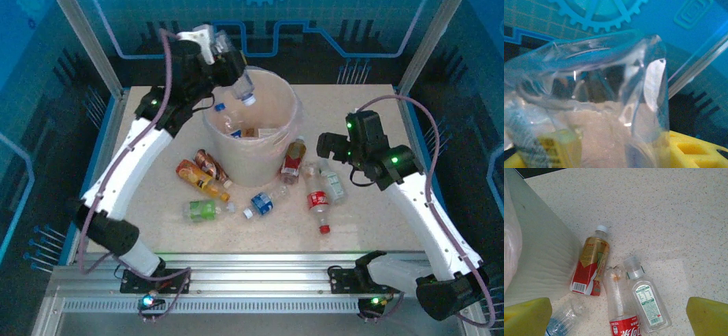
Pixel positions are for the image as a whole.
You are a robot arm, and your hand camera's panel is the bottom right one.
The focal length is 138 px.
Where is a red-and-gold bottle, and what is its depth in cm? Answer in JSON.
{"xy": [589, 269], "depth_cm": 30.6}
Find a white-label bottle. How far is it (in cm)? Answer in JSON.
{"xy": [645, 299], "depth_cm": 27.6}
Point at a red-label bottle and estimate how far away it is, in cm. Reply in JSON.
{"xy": [615, 288], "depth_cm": 30.6}
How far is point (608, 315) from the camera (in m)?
0.295
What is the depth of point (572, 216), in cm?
44.6
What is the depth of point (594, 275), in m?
0.310
